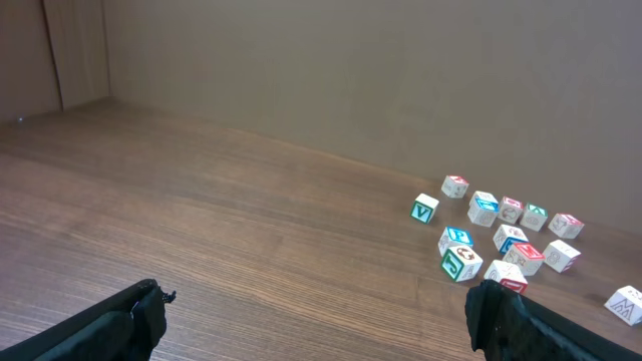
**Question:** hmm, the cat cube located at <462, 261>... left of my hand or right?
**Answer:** right

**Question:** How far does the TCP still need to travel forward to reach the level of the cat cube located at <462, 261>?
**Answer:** about 8.7 in

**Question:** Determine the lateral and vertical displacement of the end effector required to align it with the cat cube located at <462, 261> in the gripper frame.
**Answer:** right 6.3 in, down 6.8 in

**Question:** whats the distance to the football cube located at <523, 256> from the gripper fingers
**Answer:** about 16.2 in

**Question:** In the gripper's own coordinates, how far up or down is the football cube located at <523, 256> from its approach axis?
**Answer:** down 7.6 in

